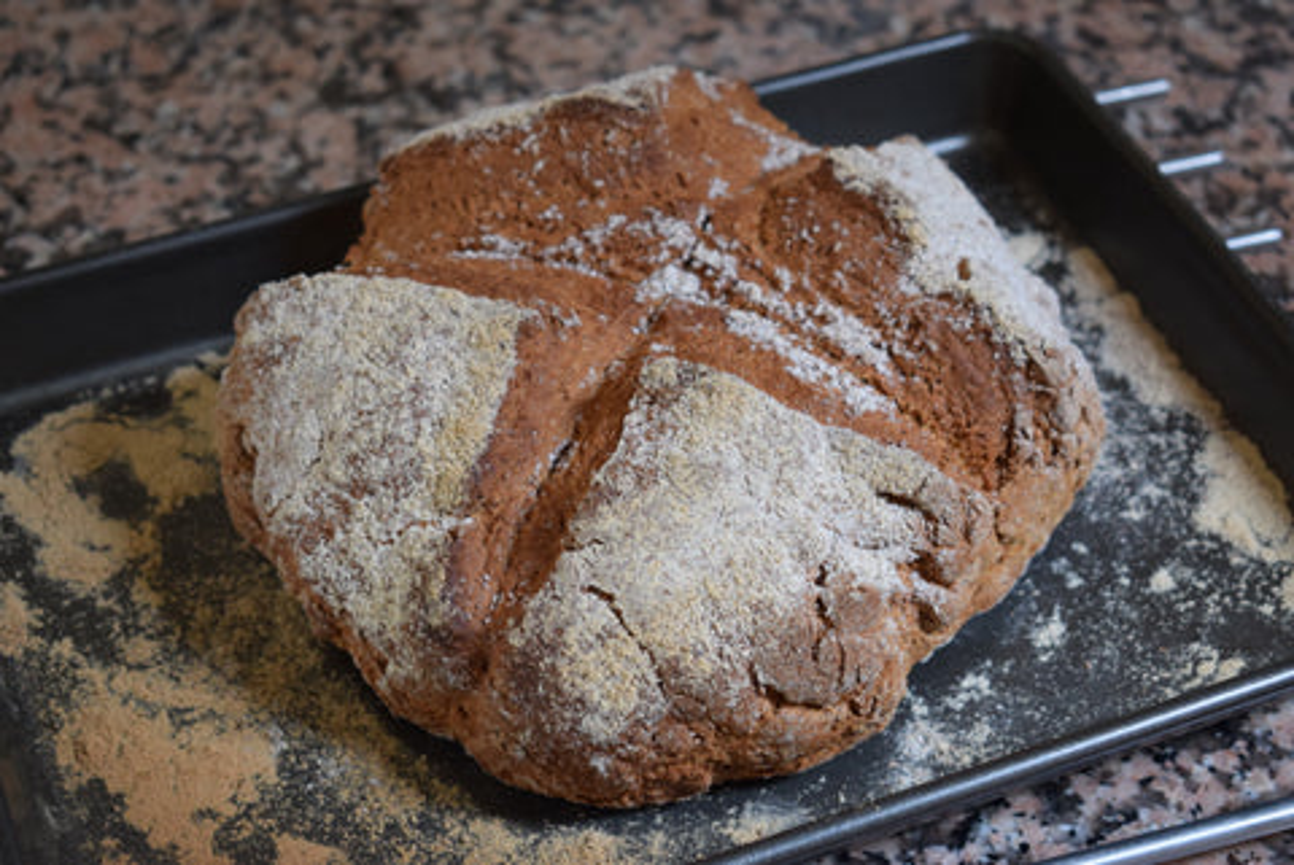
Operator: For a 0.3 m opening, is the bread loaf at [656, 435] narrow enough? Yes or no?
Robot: Yes.
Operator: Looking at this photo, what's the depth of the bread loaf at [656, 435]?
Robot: 0.534 m.
